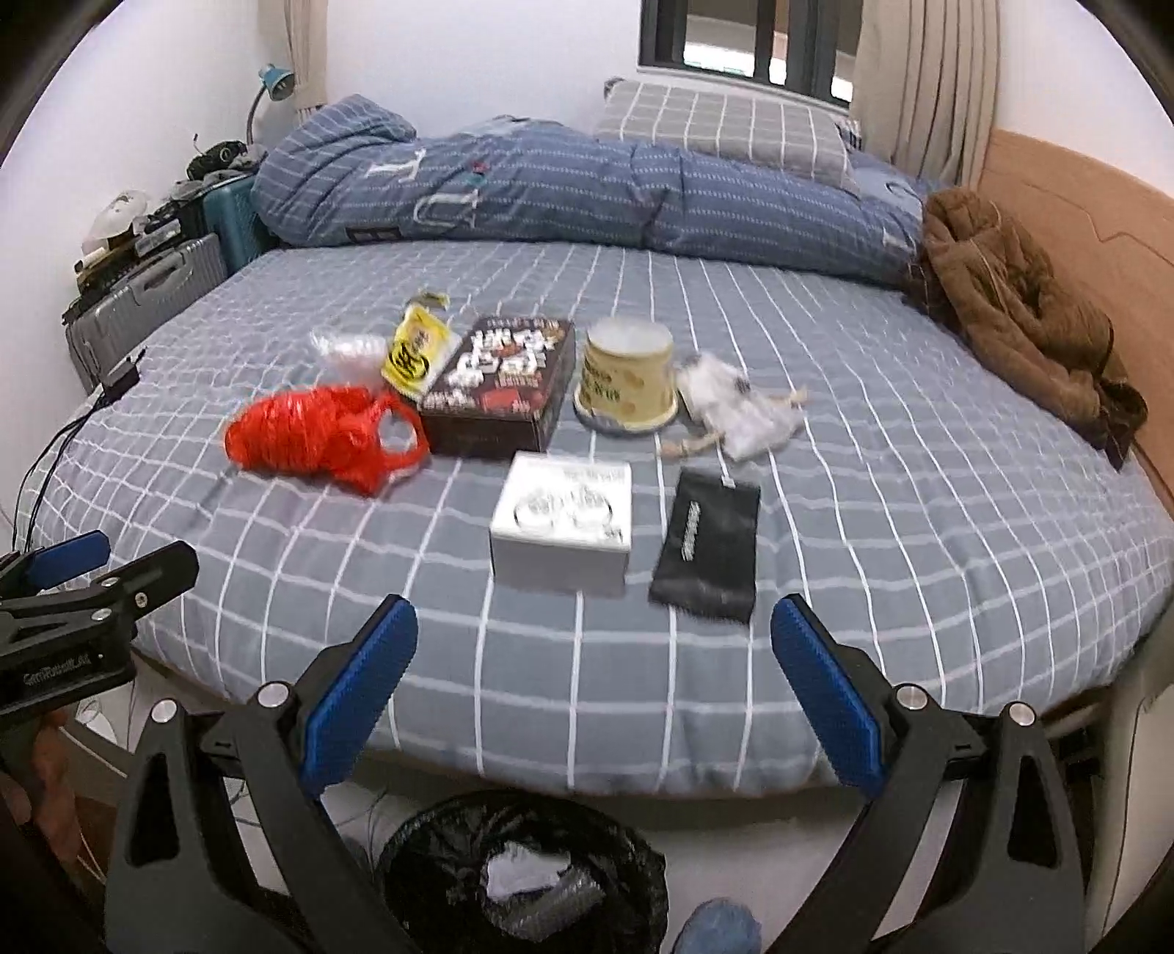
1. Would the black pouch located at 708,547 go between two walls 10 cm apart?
Yes.
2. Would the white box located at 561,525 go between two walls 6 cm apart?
No.
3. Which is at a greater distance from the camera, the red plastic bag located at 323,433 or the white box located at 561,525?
The red plastic bag is more distant.
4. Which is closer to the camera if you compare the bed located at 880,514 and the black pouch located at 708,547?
I'd say the black pouch.
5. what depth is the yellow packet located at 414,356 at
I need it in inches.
14.5 in or so.
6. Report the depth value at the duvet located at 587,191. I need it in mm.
It's roughly 717 mm from the lens.
